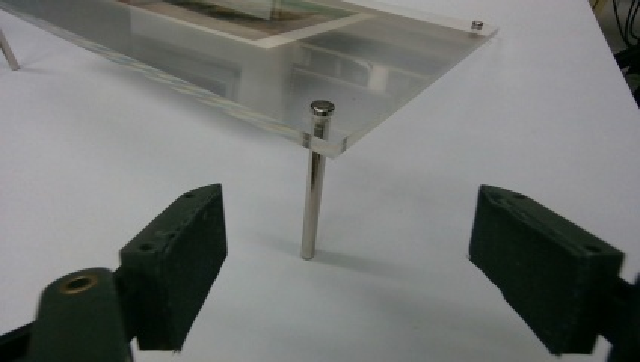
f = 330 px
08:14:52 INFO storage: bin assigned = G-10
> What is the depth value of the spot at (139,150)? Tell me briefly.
Roughly 193 millimetres from the viewpoint.
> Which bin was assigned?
Bin G-10
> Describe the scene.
A clear, thick panel with a picture in it is held up by shiny metal posts. Two dark gripper jaws are open in the foreground, on either side of the nearest post.
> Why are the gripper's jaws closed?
They aren't closed; the two jaws are wide apart.
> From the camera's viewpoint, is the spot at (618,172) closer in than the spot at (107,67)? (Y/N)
Y
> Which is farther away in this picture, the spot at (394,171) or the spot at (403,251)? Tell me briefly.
The more distant is the spot at (394,171).
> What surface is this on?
Everything rests on a plain, smooth white surface.
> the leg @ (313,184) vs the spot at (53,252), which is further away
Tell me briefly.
It's the spot at (53,252).
